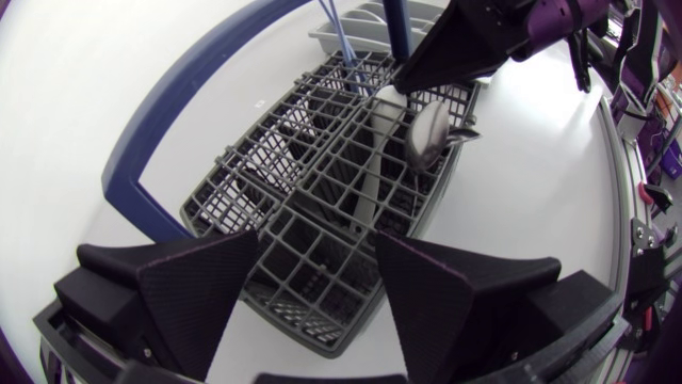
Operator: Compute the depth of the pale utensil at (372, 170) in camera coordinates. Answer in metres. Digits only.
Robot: 0.143
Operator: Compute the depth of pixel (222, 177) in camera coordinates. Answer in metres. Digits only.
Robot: 0.167
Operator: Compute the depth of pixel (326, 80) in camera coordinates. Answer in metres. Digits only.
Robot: 0.199
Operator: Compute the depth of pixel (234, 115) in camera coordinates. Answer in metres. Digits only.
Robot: 0.419
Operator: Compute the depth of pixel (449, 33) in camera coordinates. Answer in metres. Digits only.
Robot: 0.114
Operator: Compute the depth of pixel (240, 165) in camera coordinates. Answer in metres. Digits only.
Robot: 0.167
